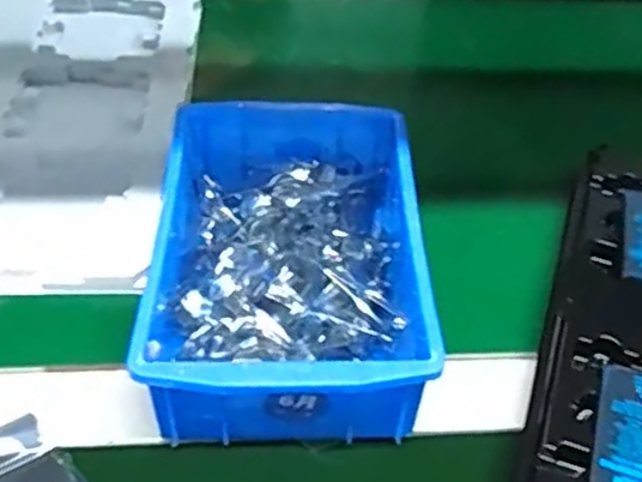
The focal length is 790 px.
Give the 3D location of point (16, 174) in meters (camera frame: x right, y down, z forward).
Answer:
(-0.190, -0.041, 0.501)

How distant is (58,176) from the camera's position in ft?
1.64

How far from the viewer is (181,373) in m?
0.33

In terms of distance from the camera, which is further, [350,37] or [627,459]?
[350,37]

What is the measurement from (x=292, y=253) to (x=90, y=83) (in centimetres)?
24.9

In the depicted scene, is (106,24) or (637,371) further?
(106,24)

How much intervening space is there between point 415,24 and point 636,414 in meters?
0.40

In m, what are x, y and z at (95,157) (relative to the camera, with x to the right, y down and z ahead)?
(-0.141, -0.052, 0.502)

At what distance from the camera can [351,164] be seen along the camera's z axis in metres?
0.47

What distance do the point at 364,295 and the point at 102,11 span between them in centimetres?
38.4

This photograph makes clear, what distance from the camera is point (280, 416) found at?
360 mm

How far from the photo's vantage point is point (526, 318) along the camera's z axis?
450 millimetres

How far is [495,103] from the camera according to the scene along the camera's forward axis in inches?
23.01

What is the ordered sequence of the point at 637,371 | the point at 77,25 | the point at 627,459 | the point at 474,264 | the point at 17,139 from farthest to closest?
the point at 77,25, the point at 17,139, the point at 474,264, the point at 637,371, the point at 627,459

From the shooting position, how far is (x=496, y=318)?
0.45 m

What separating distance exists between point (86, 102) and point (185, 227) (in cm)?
17.0

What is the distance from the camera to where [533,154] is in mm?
549

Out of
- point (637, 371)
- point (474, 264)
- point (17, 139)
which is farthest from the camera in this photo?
point (17, 139)

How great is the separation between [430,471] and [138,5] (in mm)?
462

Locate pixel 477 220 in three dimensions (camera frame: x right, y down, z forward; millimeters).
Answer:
(99, -13, 497)

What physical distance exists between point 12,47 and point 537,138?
0.39 metres

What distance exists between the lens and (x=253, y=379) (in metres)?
0.33

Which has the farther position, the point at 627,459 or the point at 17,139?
the point at 17,139
